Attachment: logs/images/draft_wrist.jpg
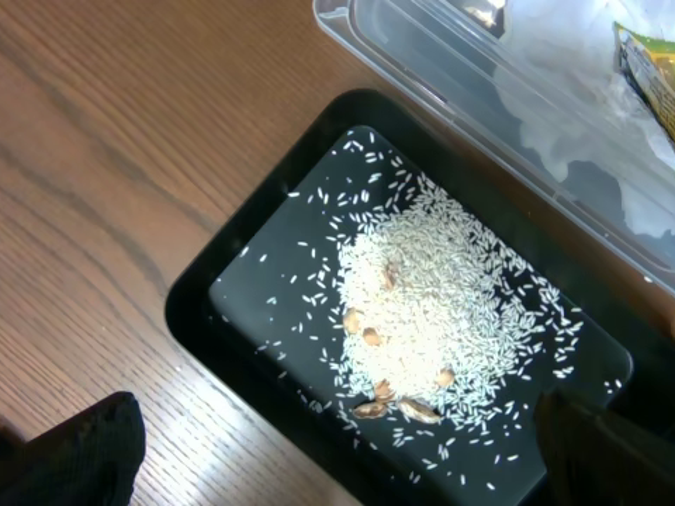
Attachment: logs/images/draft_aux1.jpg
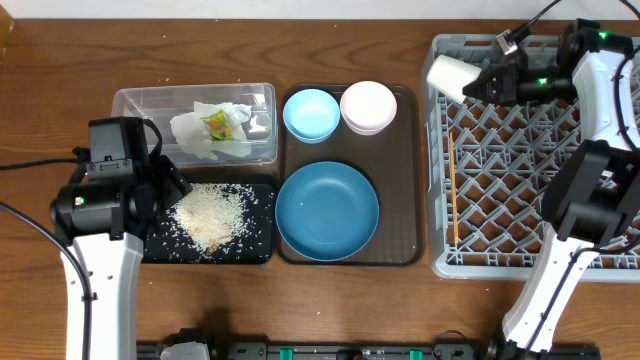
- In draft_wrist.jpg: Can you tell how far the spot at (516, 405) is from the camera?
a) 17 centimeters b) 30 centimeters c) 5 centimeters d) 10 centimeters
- b)
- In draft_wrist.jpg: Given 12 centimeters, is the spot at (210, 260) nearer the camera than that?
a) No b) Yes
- a)
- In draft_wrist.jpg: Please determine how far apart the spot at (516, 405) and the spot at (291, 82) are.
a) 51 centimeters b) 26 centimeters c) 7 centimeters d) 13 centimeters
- b)
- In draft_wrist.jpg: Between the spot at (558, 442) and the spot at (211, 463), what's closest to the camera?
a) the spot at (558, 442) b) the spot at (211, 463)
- a)
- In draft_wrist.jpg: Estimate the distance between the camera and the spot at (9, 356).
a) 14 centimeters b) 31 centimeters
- b)
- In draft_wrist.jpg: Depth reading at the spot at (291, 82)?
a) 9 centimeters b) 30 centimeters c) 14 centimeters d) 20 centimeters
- b)
